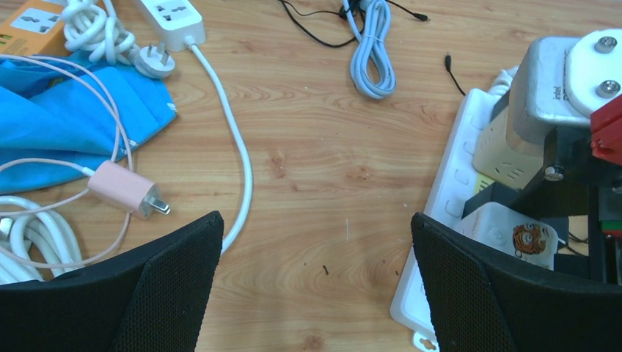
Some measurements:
Assuming grippers parked at each side edge of the image and the closer one picks things up, will the left gripper pick up the power strip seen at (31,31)?
yes
Would the power strip be left of centre in a horizontally flipped copy of this image?
no
If a loop walks image rows from top to bottom, which of the power strip or the plug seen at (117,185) does it hit first?
the power strip
